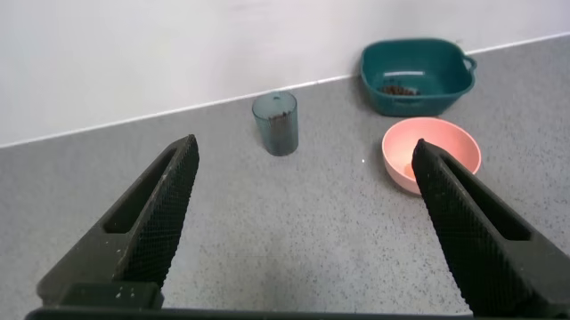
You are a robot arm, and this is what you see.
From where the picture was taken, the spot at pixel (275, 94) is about twenty-two inches away.
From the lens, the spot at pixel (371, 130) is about twenty-four inches away.
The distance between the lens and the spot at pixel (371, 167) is twenty-one inches.
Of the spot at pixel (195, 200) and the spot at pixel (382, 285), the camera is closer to the spot at pixel (382, 285).
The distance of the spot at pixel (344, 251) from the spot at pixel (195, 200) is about eleven inches.
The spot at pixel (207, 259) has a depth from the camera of eighteen inches.
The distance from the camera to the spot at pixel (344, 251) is eighteen inches.
